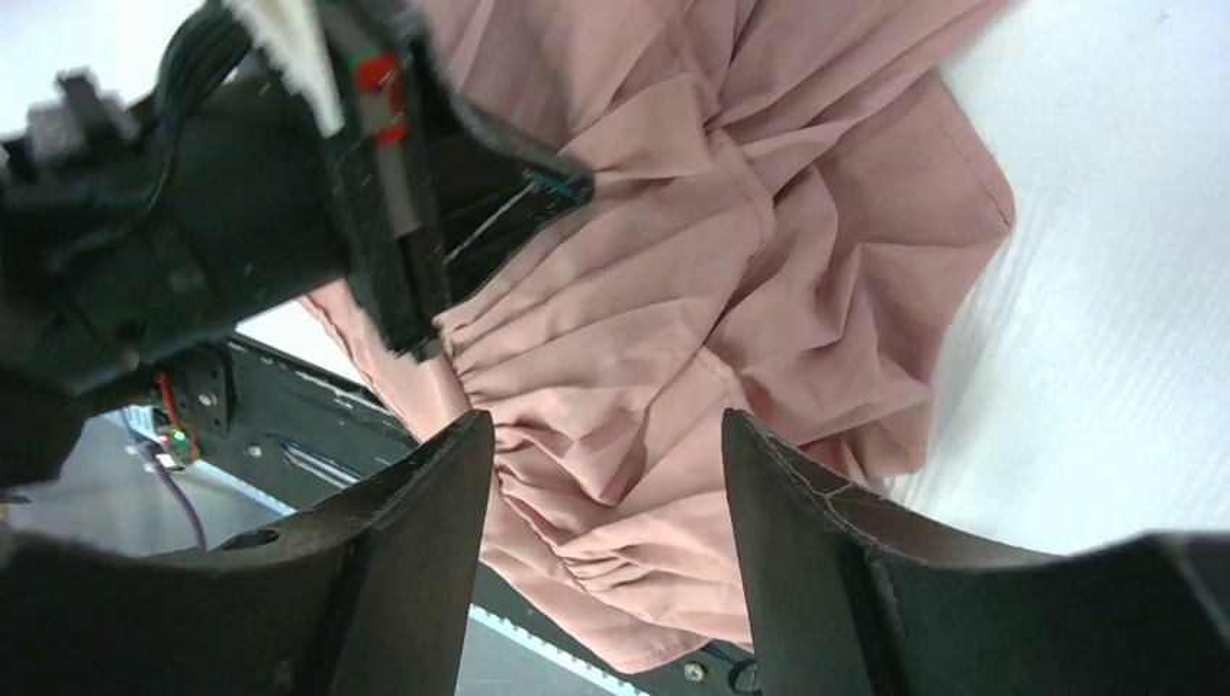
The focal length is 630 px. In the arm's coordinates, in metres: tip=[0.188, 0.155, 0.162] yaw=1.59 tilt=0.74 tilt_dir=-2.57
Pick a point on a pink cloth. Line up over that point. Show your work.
Pink cloth: at (757, 274)
Going straight down, the gripper lands at: (716, 334)
Error right in the image: about 0.009 m
Error up in the image: about 0.020 m
Image right, in the arm's axes = (cos(yaw), sin(yaw)) = (cos(1.59), sin(1.59)) = (-0.019, 1.000)
Image up, in the arm's axes = (-sin(yaw), cos(yaw)) = (-1.000, -0.019)
Move = error right * image right + error up * image up = 0.009 * (-0.019, 1.000) + 0.020 * (-1.000, -0.019) = (-0.020, 0.009) m
Target = tip + move = (0.188, 0.155) + (-0.020, 0.009) = (0.168, 0.164) m
Distance to move = sqrt((-0.020)^2 + 0.009^2) = 0.022 m
Already lined up (within 0.02 m)? 0.022 >= 0.02, so no
